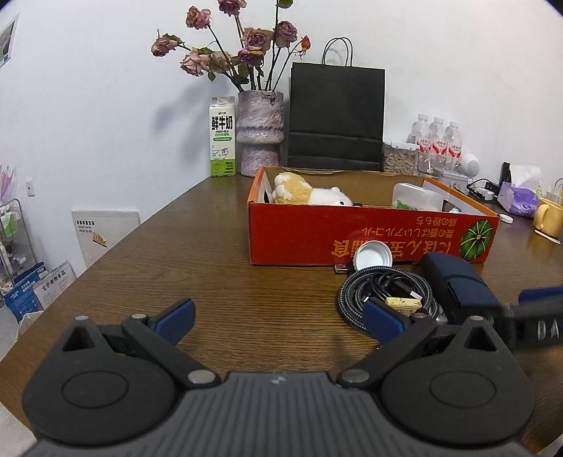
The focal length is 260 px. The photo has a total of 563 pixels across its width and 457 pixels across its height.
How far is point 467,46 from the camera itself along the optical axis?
552 mm

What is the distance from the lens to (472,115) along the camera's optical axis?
659mm

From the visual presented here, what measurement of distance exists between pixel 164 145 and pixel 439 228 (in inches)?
33.81

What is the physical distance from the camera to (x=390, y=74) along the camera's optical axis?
654 millimetres

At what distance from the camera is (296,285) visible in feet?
0.856

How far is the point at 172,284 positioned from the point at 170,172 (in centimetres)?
71.4

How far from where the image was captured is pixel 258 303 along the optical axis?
0.768 ft

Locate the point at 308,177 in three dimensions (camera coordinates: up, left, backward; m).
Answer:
(0.106, -0.054, -0.475)

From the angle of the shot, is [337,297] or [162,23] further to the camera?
[162,23]

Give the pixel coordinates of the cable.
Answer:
[385,294]

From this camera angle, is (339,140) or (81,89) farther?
(81,89)

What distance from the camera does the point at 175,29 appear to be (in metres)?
0.639

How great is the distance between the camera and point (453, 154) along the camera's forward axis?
68.3 cm

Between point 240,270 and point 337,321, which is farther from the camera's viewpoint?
point 240,270

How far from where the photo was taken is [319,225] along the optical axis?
0.265 m

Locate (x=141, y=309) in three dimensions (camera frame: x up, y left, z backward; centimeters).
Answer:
(-7.0, 12.8, -21.4)

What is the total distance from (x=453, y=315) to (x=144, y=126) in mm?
989

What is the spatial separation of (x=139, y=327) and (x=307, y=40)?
631 millimetres
